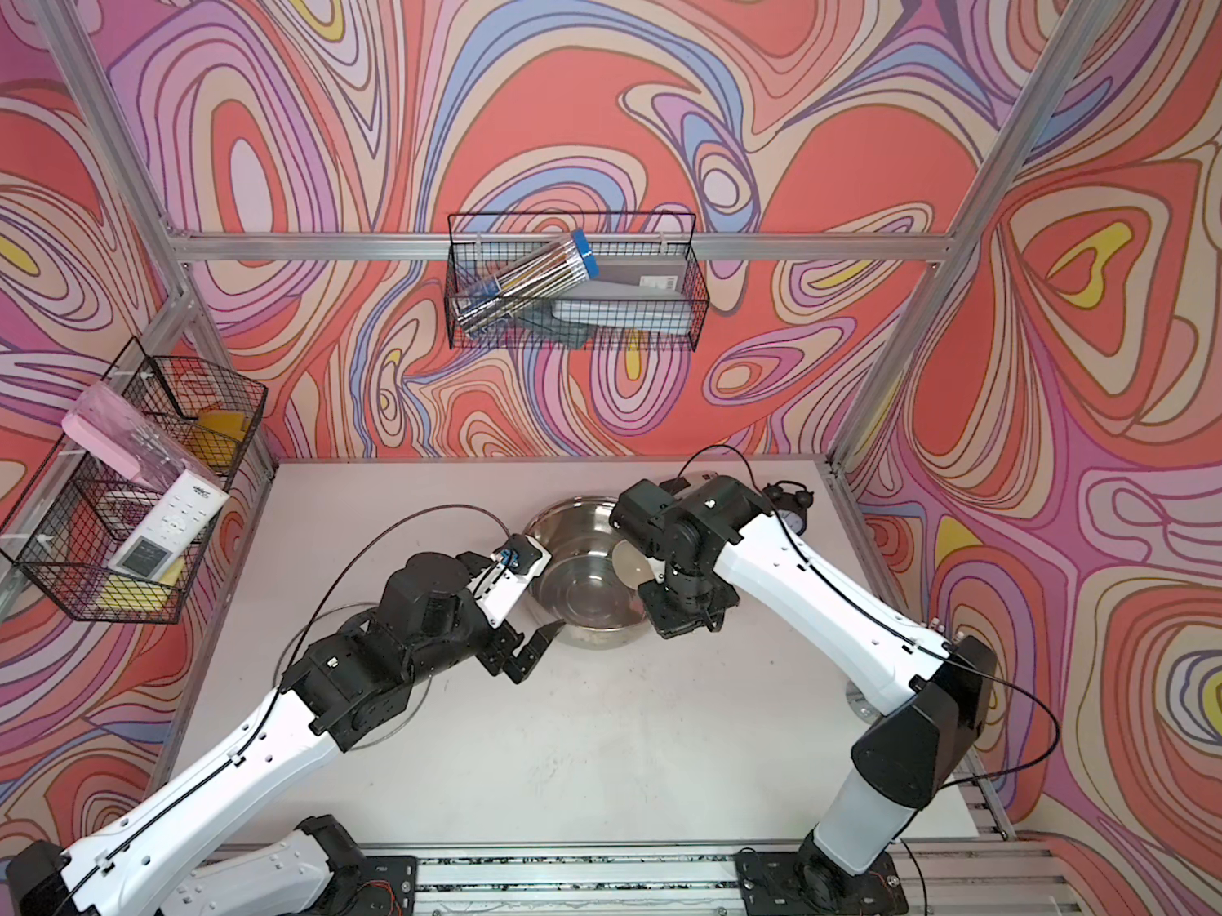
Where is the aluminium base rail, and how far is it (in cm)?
(927, 909), 70.5 cm
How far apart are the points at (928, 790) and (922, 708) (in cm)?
8.0
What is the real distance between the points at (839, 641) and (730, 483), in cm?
16.8
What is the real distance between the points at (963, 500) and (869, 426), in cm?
30.0
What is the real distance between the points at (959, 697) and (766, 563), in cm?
18.4
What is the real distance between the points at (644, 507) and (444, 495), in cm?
70.1
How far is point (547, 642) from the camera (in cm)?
60.0
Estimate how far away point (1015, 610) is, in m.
0.815
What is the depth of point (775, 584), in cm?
50.7
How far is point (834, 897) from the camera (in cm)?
65.5
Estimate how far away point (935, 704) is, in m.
0.430
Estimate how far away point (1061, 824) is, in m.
0.756
